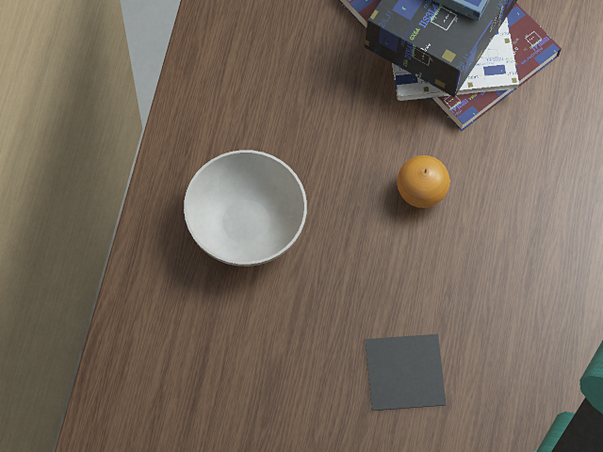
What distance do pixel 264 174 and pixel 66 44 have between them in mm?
437

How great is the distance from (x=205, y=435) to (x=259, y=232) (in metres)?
0.244

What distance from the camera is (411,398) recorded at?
6.139 feet

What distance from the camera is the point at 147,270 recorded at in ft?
6.307

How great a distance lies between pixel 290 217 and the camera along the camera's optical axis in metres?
1.931

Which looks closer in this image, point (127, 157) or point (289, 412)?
point (289, 412)

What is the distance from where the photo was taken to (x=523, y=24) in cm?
201.9

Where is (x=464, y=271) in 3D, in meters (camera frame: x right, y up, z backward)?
(0.186, -0.052, -1.928)

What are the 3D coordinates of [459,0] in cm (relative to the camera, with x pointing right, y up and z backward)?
(17.9, 25.5, -191.2)

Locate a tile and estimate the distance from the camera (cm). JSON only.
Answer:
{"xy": [405, 372], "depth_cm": 188.2}

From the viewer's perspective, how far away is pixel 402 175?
1921mm

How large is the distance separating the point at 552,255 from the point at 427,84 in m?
0.247

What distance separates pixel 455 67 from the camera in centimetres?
190.6

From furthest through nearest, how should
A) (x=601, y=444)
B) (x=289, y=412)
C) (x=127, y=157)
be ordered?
1. (x=127, y=157)
2. (x=289, y=412)
3. (x=601, y=444)

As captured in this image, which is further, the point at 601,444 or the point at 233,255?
the point at 233,255

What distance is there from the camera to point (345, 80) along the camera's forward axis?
2012mm

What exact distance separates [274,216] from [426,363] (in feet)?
0.801

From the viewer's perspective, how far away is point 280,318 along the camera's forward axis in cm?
190.4
